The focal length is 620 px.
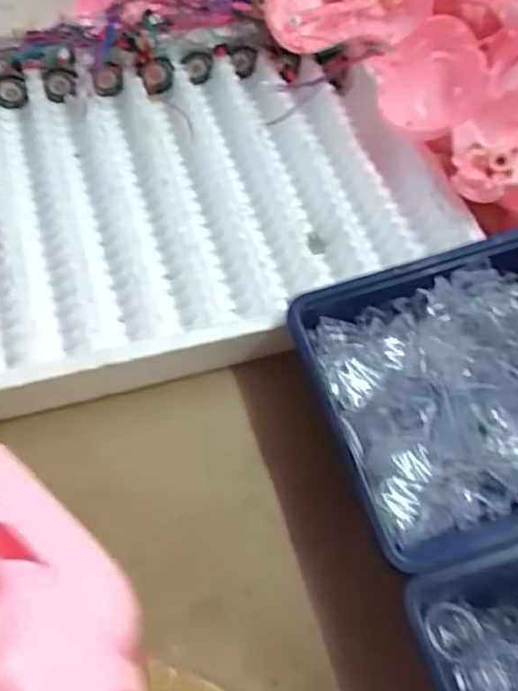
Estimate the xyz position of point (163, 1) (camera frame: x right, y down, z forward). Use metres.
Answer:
(-0.070, -0.250, 0.441)

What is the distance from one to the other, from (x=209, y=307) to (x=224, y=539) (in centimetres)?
12.2

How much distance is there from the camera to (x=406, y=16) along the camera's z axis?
454mm

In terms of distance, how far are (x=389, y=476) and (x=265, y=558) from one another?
7.3 centimetres

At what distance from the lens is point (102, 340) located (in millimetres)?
324

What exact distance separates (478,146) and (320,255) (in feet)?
0.39

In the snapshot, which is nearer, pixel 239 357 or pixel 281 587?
pixel 281 587

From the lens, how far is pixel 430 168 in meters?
0.40

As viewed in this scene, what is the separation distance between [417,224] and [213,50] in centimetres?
19.5

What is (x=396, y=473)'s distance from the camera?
0.992 ft

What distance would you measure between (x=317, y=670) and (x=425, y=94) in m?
0.35

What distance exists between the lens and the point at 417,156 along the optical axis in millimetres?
409

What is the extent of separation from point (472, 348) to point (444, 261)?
0.157ft

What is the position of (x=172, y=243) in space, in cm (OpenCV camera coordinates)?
(-5.4, -6.3, 38.1)

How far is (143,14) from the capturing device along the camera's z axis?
422 mm

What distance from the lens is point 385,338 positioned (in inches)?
12.84

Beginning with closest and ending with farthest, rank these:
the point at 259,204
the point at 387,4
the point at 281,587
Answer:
the point at 281,587
the point at 259,204
the point at 387,4

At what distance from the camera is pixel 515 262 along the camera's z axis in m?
0.35

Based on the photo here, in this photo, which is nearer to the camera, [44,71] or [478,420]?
[478,420]

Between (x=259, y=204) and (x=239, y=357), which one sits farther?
(x=259, y=204)

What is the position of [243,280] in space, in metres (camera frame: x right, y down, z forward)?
(-0.010, -0.040, 0.380)

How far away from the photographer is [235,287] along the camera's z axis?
14.93 inches

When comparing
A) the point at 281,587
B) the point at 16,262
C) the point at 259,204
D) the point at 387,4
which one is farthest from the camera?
the point at 387,4
